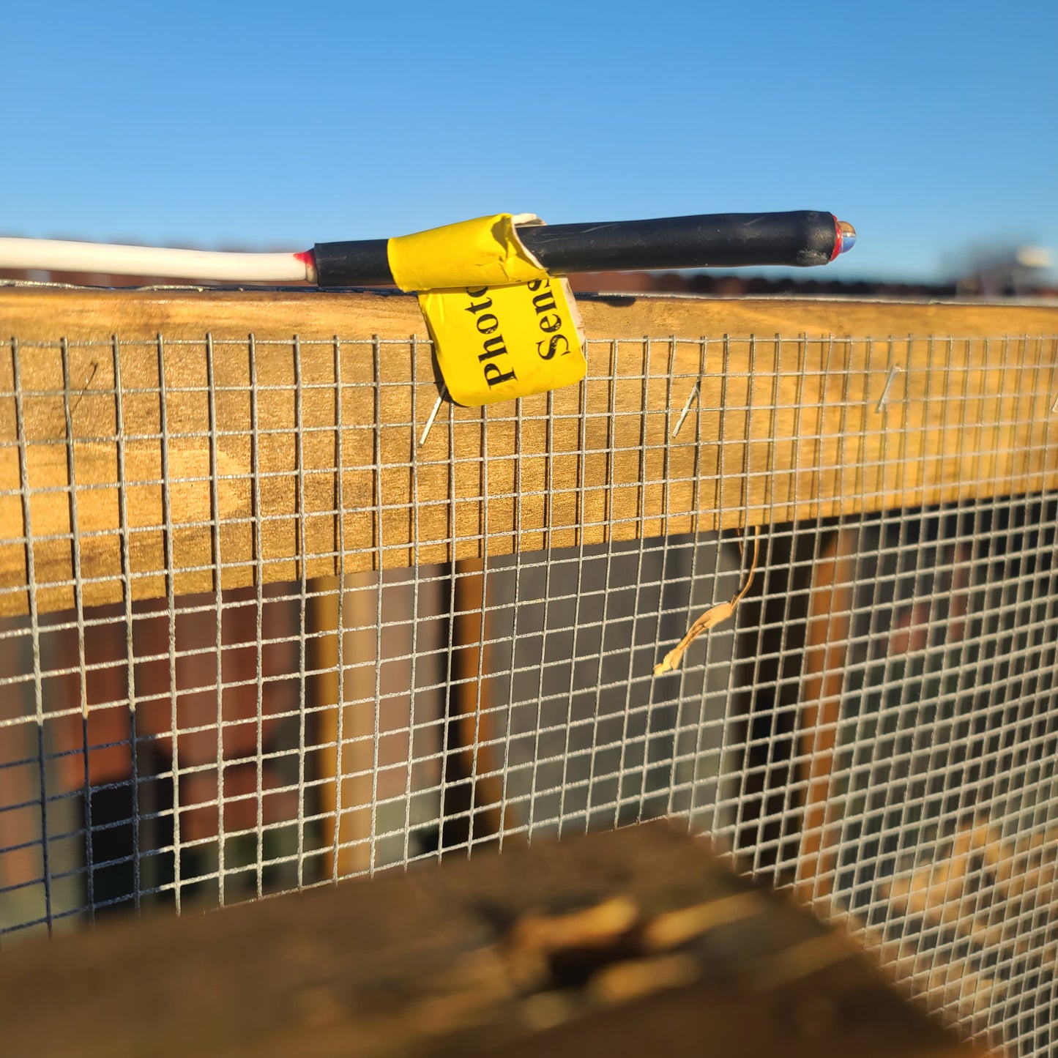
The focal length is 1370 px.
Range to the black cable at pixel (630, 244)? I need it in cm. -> Approximately 20 centimeters
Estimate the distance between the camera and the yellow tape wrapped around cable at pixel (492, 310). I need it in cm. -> Approximately 22 centimeters
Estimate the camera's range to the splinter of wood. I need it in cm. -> Approximately 27 centimeters
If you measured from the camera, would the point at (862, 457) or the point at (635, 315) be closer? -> The point at (635, 315)
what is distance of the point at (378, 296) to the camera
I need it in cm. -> Approximately 22 centimeters
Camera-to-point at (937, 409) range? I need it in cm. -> Approximately 29 centimeters
